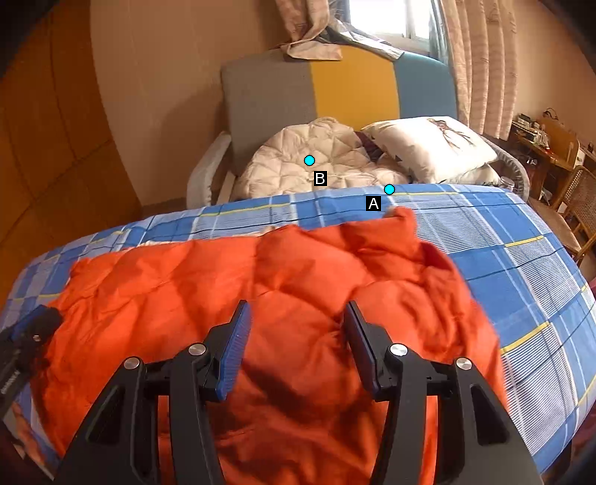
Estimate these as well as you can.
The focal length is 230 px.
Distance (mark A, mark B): 41.4 cm
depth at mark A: 39.8 cm
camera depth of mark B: 74.1 cm
